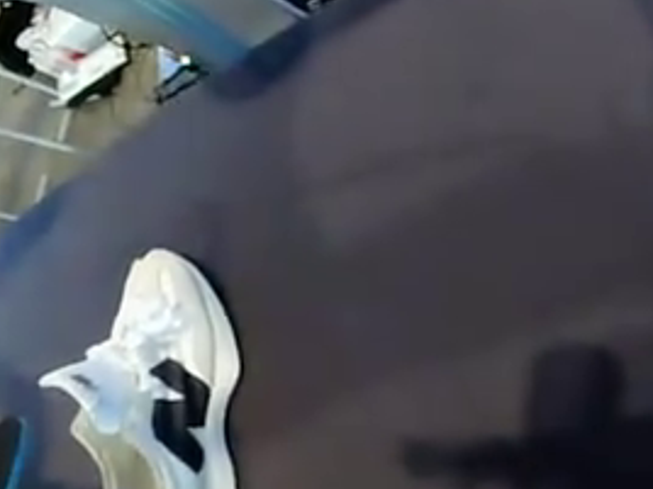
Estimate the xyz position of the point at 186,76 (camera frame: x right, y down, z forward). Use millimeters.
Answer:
(-343, -452, 1279)

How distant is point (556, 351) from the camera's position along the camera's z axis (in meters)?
0.324

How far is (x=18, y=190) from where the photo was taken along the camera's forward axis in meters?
2.358

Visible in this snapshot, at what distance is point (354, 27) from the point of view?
1.557ft

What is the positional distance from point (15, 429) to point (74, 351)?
1.083 feet

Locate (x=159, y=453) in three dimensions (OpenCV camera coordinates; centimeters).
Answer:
(-12.6, 16.3, 36.1)

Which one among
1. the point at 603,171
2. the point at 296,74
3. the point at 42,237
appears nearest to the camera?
the point at 603,171

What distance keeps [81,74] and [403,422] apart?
229.3 cm

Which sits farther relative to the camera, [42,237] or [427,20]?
[42,237]

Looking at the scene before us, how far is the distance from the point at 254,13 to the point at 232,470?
76.5 cm

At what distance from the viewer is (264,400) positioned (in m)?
0.427

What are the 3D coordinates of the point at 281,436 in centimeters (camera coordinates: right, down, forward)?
(-3.4, 16.0, 41.0)

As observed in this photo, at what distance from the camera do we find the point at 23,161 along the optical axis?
2.420 meters

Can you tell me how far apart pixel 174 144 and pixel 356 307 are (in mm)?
302

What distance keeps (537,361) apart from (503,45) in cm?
24.9

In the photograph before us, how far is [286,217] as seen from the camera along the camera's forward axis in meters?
0.462

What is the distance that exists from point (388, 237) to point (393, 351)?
8.9cm

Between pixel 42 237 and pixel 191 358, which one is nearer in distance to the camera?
pixel 191 358

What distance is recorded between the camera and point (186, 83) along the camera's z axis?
1.273 meters

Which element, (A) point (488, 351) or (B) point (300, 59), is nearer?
(A) point (488, 351)

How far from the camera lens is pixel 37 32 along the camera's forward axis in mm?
2145

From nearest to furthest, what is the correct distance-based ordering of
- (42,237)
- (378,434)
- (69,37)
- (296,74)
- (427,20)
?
(378,434), (427,20), (296,74), (42,237), (69,37)

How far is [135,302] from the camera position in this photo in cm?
42.0
